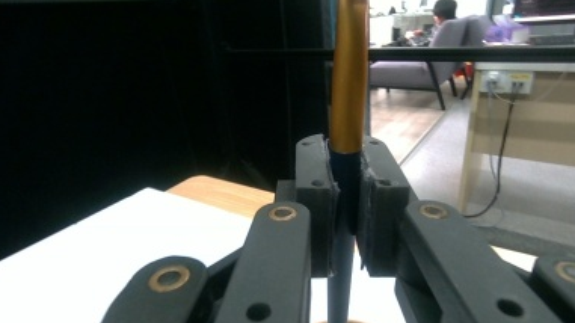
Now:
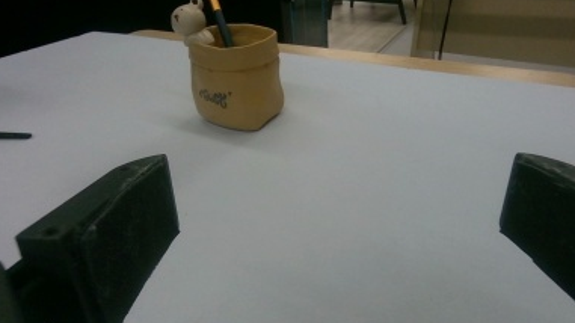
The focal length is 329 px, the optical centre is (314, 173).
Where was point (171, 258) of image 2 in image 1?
out of view
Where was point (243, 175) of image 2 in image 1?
out of view
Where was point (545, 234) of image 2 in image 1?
on the gripper
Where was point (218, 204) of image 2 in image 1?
out of view
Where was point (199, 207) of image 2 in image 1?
out of view
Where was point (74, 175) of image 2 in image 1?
out of view
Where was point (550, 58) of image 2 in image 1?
out of view
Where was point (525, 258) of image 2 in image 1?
out of view
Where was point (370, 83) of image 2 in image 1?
out of view
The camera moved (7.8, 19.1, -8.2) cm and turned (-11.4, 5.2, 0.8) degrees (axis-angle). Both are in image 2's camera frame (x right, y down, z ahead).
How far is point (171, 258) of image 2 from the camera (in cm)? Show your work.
Same point in image 1: out of view, so can't triangulate
Estimated depth ~ 19.2 cm
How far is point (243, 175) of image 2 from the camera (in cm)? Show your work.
Same point in image 1: out of view, so can't triangulate
Estimated depth ~ 25.1 cm
